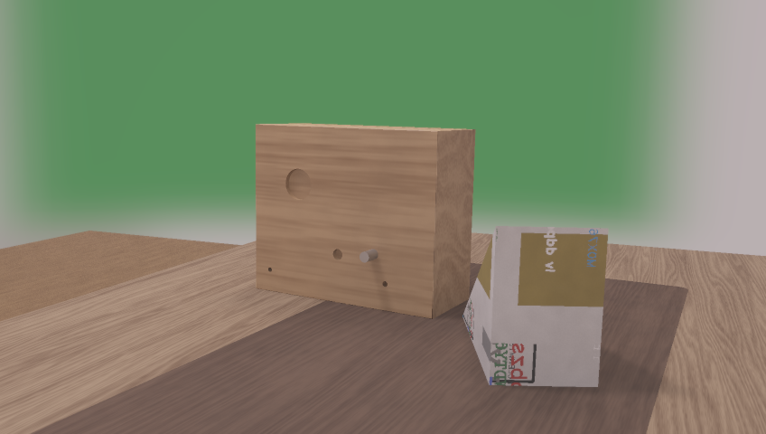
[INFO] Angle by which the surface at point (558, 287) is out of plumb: 0°
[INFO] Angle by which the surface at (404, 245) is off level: 90°
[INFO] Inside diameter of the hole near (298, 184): 3 cm
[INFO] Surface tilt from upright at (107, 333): 90°
